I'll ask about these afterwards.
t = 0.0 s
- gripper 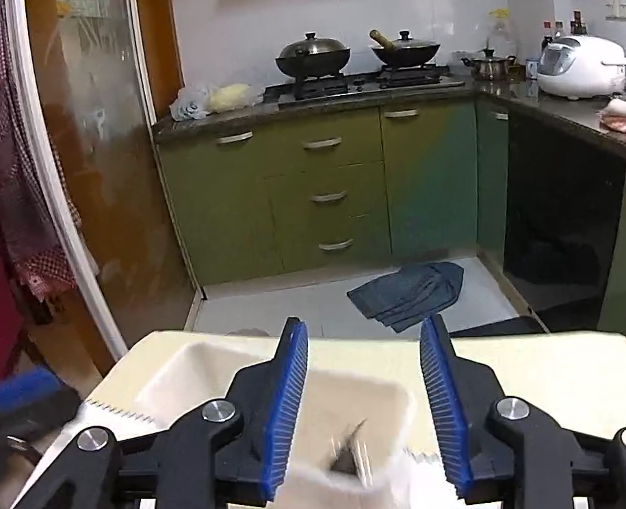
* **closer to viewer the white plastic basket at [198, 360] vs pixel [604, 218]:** the white plastic basket at [198, 360]
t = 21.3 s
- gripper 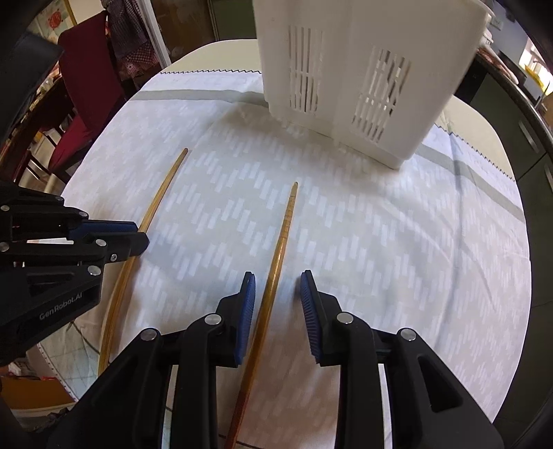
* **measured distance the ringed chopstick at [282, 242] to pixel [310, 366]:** 82 millimeters
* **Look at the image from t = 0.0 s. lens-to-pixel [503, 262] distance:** 1550 millimeters
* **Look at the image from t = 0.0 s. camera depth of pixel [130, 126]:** 1375 millimeters
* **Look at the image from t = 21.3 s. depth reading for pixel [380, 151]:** 146 millimeters
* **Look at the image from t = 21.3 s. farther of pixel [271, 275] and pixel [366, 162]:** pixel [366, 162]
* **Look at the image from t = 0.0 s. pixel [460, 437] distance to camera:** 70 millimeters
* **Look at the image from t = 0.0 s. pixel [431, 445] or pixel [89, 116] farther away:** pixel [89, 116]
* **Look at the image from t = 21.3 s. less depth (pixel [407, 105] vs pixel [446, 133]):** pixel [407, 105]
